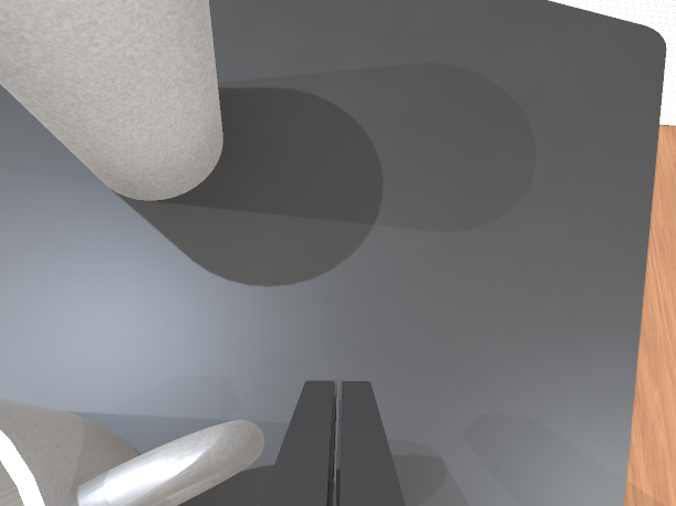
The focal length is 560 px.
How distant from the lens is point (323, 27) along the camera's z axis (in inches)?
9.42

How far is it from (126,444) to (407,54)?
7.16 inches

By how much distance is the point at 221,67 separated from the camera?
0.753 ft

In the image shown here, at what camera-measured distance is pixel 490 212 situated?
21.0 cm

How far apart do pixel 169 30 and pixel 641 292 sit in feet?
0.581

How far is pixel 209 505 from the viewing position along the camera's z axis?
0.171m

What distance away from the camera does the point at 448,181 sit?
21.4 cm

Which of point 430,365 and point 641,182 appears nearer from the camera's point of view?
point 430,365

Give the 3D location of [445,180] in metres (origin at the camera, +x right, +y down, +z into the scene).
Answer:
(0.041, -0.028, 0.214)

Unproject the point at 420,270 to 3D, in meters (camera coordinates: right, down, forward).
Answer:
(0.030, 0.006, 0.201)

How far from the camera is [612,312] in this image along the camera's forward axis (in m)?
0.197

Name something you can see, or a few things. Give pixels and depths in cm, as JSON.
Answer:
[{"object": "cup", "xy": [102, 56], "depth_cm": 12.8}]

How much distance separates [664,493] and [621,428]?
2.3cm

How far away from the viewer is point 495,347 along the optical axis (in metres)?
0.191

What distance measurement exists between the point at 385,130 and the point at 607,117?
93mm

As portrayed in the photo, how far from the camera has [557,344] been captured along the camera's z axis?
193mm
